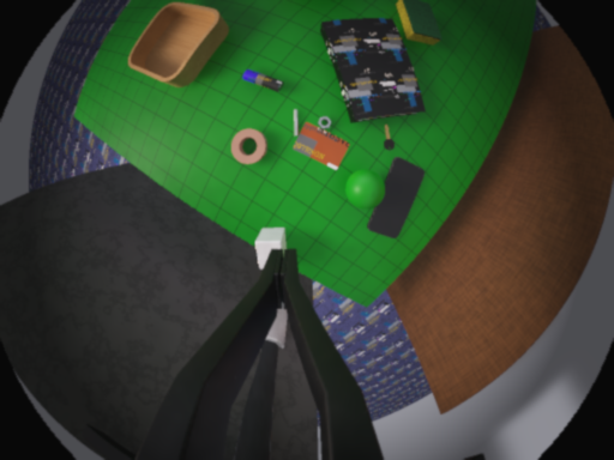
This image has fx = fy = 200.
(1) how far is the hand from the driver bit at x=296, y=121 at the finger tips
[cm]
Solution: The gap between the jaw tips and the driver bit at x=296, y=121 is about 28.5 cm.
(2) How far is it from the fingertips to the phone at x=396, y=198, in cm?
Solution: Distance from the claw tips to the phone at x=396, y=198 is estimated at 31.8 cm.
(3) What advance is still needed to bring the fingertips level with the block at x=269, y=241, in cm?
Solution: The approach-axis offset between the TCP and the block at x=269, y=241 is 20.4 cm.
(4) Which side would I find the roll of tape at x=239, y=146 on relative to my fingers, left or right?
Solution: To line up with the roll of tape at x=239, y=146, the gripper must shift left.
